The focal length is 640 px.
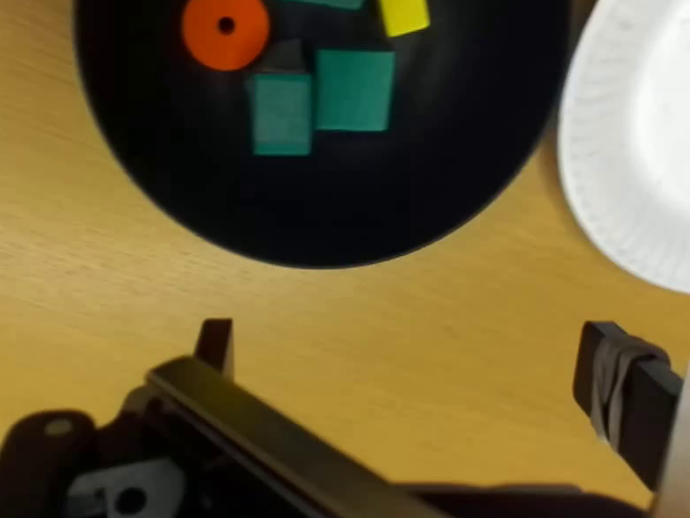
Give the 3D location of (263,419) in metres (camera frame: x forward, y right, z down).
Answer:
(0.101, -0.013, 0.025)

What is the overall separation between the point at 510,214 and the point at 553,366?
0.12 metres

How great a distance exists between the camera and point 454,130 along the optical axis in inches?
11.45

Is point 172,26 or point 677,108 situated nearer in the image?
point 172,26

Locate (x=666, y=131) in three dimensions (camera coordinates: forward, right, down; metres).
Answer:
(0.318, 0.150, -0.060)

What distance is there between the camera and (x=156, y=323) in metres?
0.36

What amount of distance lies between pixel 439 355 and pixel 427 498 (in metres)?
0.30

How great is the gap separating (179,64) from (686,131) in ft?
0.78

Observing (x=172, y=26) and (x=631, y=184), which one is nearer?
(x=172, y=26)

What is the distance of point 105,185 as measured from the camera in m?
0.31

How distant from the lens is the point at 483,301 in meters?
0.37

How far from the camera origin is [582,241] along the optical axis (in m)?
0.35

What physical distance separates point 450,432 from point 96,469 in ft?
1.17

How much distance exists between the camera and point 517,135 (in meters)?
0.26

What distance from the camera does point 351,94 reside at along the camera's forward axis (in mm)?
271

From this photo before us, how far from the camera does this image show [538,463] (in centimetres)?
45.5

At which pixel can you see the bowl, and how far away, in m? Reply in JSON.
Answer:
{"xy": [336, 213], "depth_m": 0.293}

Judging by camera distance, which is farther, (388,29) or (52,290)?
(52,290)

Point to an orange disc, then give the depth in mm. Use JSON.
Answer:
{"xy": [249, 42], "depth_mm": 267}
